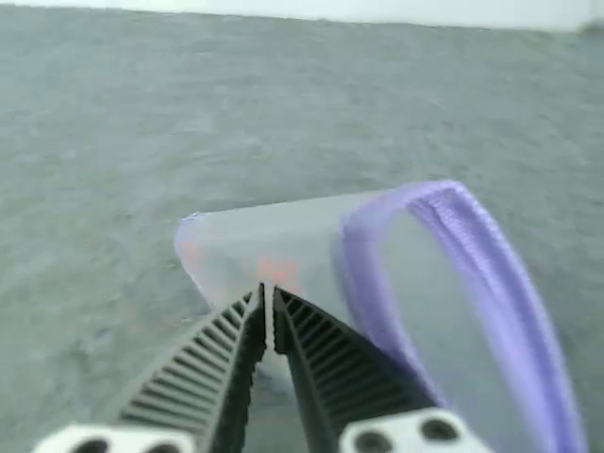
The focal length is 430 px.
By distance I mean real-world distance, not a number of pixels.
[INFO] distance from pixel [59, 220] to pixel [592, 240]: 47 centimeters
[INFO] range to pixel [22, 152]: 32 centimeters
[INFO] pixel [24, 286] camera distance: 28 centimeters
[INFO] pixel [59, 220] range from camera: 31 centimeters
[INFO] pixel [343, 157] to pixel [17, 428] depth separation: 15 centimeters
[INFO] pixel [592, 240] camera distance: 42 centimeters
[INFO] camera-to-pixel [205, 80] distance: 39 centimeters
